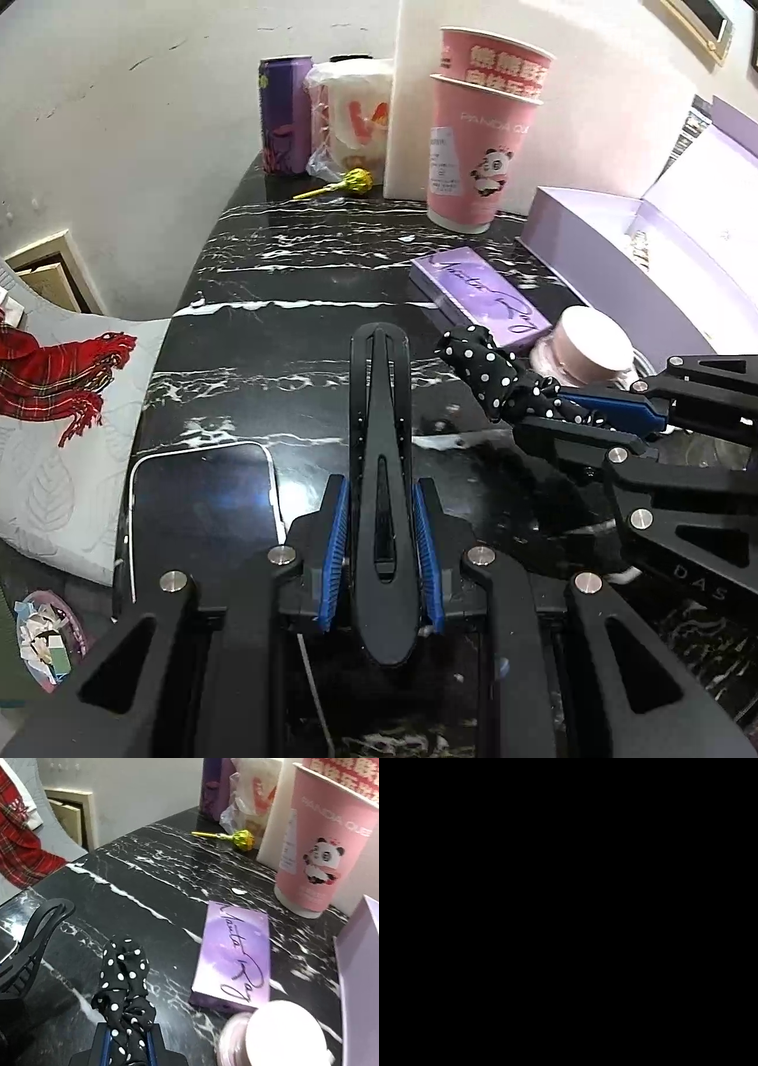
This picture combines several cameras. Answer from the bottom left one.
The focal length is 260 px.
line length the spot at pixel [322, 846] to the black polka-dot scrunchie seen at [125, 1003]:
19.2 centimetres
line length the pink round compact seen at [283, 1050] to the purple flat case seen at [236, 960]:
7.1 centimetres
line length the spot at pixel [79, 792] to the clip seen at [44, 930]:
80.9 centimetres
line length the spot at pixel [285, 857] to the spot at pixel [61, 865]:
66.6 centimetres
line length the spot at pixel [78, 1017] to the spot at pixel [92, 1062]:
7.2 centimetres
depth order the spot at pixel [61, 865] vs the pink round compact seen at [283, 1050] - farther:
the spot at pixel [61, 865]
range to the purple flat case seen at [236, 960]:
17.2 centimetres
far object the spot at pixel [48, 956] vs the clip seen at [44, 930]:
the spot at pixel [48, 956]
